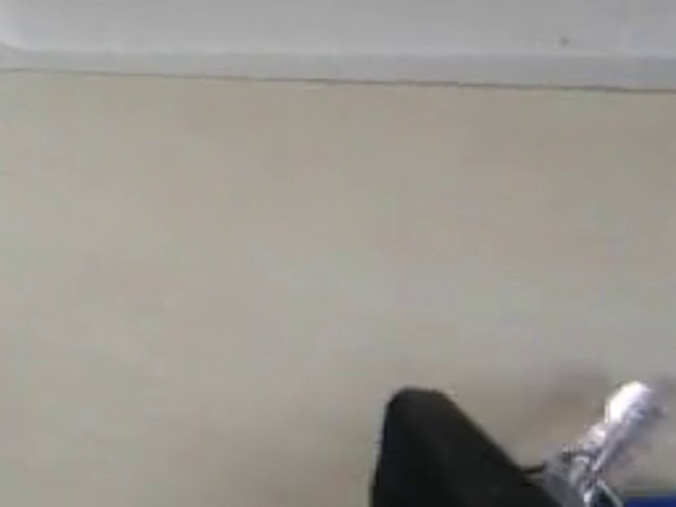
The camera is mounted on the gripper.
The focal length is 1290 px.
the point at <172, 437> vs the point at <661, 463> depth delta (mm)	45
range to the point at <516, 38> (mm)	242
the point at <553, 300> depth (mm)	225
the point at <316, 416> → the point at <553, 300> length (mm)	47
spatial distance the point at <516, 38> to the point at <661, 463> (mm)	80
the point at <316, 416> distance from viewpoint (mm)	238
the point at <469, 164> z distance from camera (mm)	247
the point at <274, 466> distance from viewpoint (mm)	237
